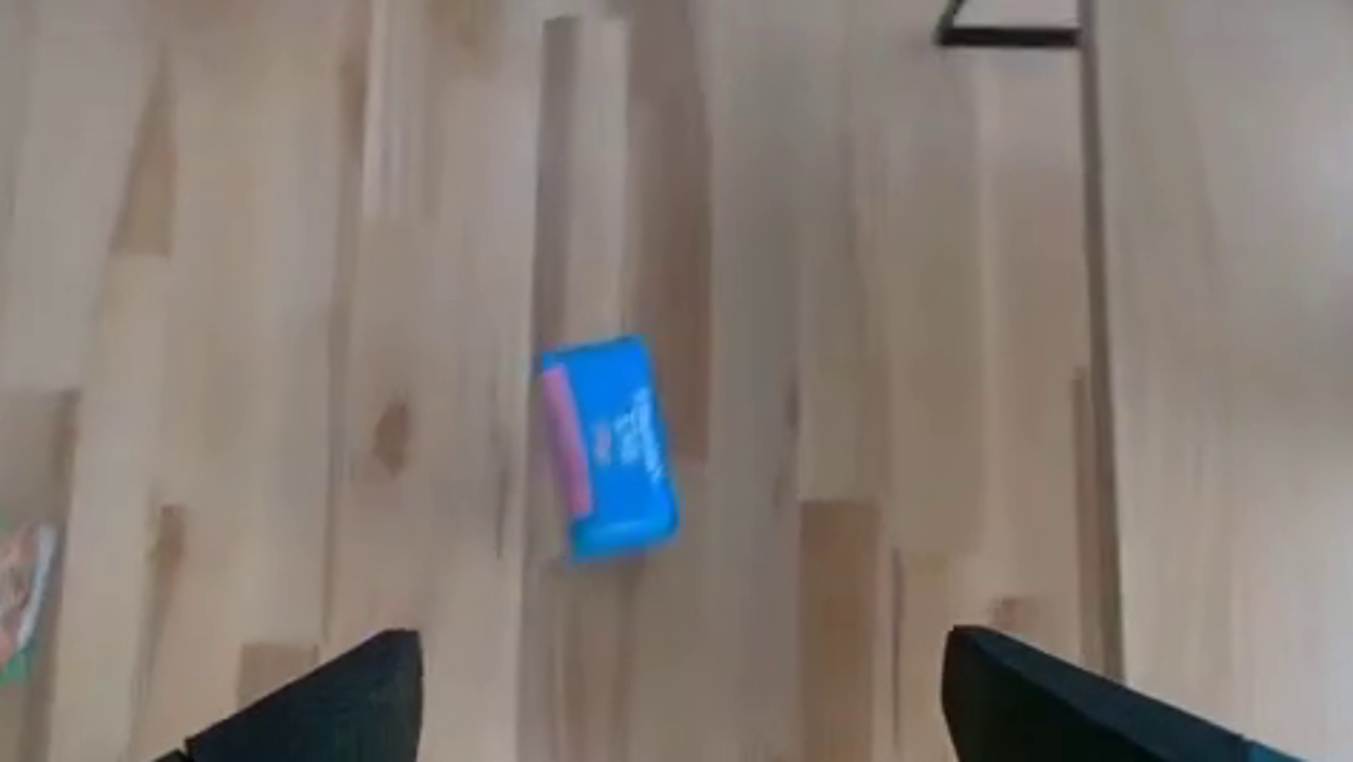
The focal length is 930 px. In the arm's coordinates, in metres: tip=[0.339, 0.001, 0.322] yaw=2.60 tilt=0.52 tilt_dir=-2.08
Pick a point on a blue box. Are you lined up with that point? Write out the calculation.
Blue box: pixel (606, 443)
Going straight down, the gripper lands at: (640, 659)
Error right in the image: about -0.014 m
Error up in the image: about 0.074 m
Image right, in the arm's axes = (cos(yaw), sin(yaw)) = (cos(2.60), sin(2.60)) = (-0.857, 0.516)
Image up, in the arm's axes = (-sin(yaw), cos(yaw)) = (-0.516, -0.857)
Move = error right * image right + error up * image up = -0.014 * (-0.857, 0.516) + 0.074 * (-0.516, -0.857) = (-0.026, -0.071) m
Goal = tip + move = (0.339, 0.001) + (-0.026, -0.071) = (0.313, -0.070) m
Length of the move = sqrt((-0.026)^2 + (-0.071)^2) = 0.076 m
Lined up (within 0.02 m)? 0.076 >= 0.02, so no
